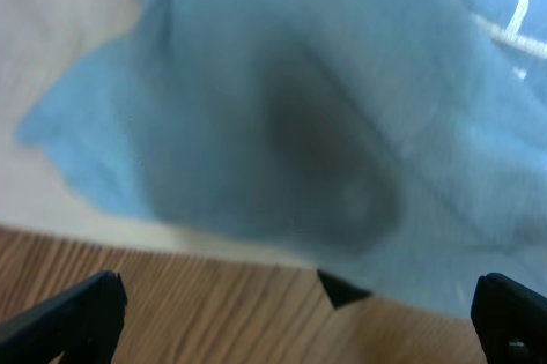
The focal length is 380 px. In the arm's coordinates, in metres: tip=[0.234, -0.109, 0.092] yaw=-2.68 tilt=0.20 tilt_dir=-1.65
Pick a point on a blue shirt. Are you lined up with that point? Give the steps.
Blue shirt: pixel (396, 98)
Where the gripper would land: (280, 181)
Gap right in the picture ≈ 0.047 m
Gap up in the picture ≈ 0.041 m
Picture right, in the arm's axes = (cos(yaw), sin(yaw)) = (cos(-2.68), sin(-2.68)) = (-0.895, -0.445)
Picture up, in the arm's axes = (-sin(yaw), cos(yaw)) = (0.445, -0.895)
Move = gap right * picture right + gap up * picture up = 0.047 * (-0.895, -0.445) + 0.041 * (0.445, -0.895) = (-0.024, -0.058) m
New position = tip + move = (0.234, -0.109) + (-0.024, -0.058) = (0.210, -0.167) m
Distance to move = sqrt((-0.024)^2 + (-0.058)^2) = 0.063 m
Lined up (within 0.02 m)? 0.063 >= 0.02, so no
